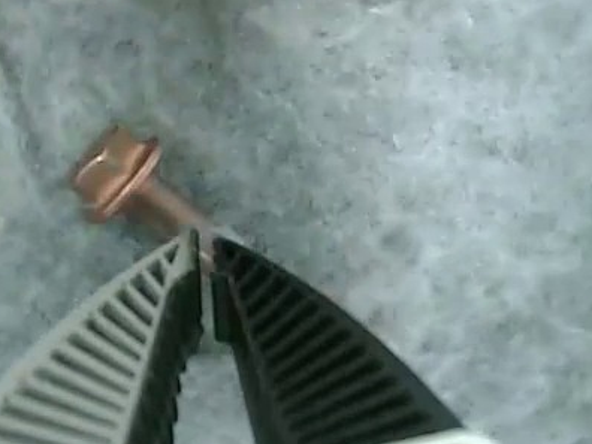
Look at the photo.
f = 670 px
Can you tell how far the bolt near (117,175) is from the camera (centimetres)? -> 12.2 centimetres.
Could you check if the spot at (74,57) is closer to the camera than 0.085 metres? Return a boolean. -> False
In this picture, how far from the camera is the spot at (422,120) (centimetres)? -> 14.7 centimetres.
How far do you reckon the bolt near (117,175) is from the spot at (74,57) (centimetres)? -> 2.4 centimetres.
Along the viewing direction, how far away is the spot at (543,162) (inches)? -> 6.1 inches.
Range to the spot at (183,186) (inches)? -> 5.2 inches.
